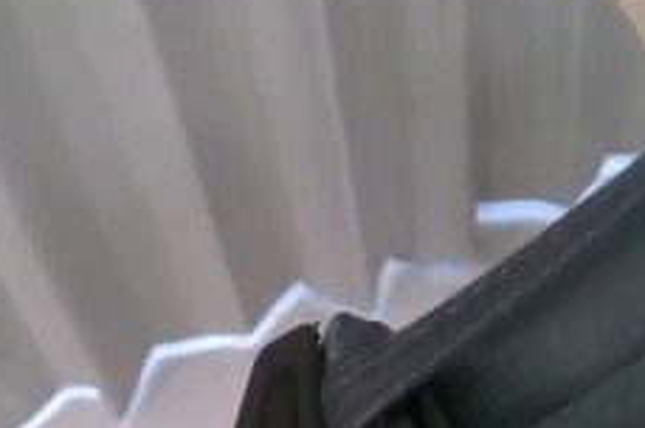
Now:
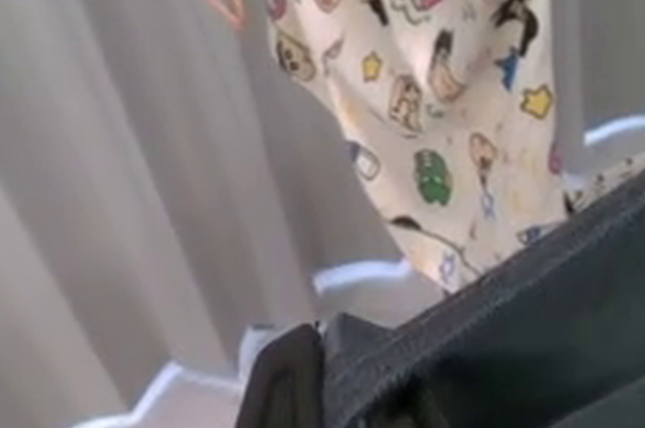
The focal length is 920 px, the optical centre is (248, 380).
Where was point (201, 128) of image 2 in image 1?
[396, 20]
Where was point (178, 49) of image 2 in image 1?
out of view
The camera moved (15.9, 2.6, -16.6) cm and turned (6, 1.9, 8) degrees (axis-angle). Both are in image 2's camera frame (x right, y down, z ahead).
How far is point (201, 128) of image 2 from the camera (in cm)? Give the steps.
Match in image 1: (396, 20)
Lens distortion: small
Corrected for the turn = (396, 20) rotated by (-6, -1.9, -8) degrees = (317, 114)
Disparity in x = 317 − 201 = 116 px
Pixels from centre = 317 − 248 = 69 px
Depth = (focal length × move right − pixels from centre × move ahead) ÷ disparity = (920 × 15.9 − 69 × (-16.6)) ÷ 116 = (14628 − (-1145.4)) ÷ 116 = 15773.4 ÷ 116 = 136.0 cm
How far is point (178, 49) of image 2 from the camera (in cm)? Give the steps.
Match in image 1: out of view, so can't triangulate
Depth by eye ≈ 126.3 cm
